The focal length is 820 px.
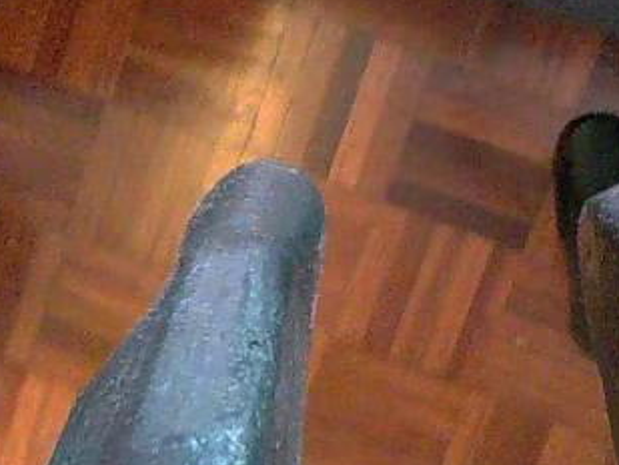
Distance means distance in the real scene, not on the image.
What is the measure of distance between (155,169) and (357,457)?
300 mm

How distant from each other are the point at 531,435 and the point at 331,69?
34.9cm

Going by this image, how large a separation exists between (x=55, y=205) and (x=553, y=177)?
1.391 feet

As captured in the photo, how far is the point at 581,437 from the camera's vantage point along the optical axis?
0.674 m

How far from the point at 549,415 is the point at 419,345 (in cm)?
12.4

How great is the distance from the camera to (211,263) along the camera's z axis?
2.84 inches

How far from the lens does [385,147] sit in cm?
65.6

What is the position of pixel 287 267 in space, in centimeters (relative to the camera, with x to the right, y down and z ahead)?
(-0.2, 0.3, 7.5)

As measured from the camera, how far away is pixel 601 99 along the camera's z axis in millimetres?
616

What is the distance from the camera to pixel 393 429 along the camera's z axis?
0.697m

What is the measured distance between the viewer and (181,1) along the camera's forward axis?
0.667m

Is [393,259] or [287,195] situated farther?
[393,259]

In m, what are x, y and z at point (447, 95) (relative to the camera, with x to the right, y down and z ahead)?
(0.111, -0.110, 0.639)

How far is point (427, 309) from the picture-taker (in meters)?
0.673

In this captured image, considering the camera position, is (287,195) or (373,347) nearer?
(287,195)

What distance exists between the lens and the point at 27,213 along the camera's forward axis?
28.75 inches
